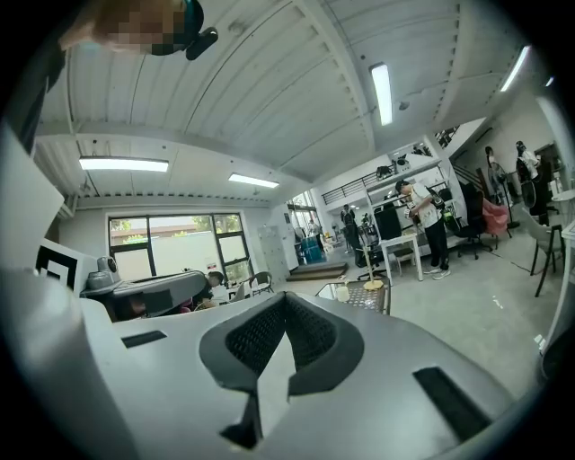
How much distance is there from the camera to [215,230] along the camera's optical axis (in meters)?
3.379

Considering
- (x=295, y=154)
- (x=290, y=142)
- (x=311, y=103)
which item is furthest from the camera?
(x=295, y=154)

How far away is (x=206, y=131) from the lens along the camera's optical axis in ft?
4.502

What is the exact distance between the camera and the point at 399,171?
225.8cm

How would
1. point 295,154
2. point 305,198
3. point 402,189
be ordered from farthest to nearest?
point 305,198 → point 295,154 → point 402,189

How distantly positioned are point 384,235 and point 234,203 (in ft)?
11.966

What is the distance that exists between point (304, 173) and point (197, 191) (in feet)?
8.673

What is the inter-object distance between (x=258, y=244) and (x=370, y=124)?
3650mm

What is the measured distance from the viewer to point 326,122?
1.800 meters

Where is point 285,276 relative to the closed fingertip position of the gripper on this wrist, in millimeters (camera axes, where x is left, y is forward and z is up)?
(108, 3877, -1441)

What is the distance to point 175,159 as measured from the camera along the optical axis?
1577 millimetres

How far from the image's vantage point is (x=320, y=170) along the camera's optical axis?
133.92 inches

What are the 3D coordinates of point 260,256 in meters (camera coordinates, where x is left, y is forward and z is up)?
(0.768, 3.619, -0.801)

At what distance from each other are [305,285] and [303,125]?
10.907ft

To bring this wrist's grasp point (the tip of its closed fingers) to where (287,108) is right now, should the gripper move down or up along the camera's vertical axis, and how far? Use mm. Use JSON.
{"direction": "up", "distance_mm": 1588}

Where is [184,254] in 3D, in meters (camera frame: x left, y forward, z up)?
(2.478, 2.720, -0.651)

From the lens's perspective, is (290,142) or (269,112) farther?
(290,142)

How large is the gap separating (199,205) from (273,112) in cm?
265.1

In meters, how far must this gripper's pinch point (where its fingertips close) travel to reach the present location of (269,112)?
2.031

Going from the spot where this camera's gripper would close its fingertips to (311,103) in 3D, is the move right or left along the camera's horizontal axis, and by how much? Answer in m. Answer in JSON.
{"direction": "right", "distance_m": 0.300}

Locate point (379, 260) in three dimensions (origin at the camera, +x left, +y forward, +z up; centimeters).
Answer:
(-158.6, 208.1, -57.5)

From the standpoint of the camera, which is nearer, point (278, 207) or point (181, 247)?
point (181, 247)

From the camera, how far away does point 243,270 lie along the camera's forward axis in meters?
3.711

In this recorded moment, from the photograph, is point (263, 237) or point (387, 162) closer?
point (263, 237)

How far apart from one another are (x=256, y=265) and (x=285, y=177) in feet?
8.579

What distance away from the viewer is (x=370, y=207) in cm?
254.0

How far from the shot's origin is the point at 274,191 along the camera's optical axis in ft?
13.231
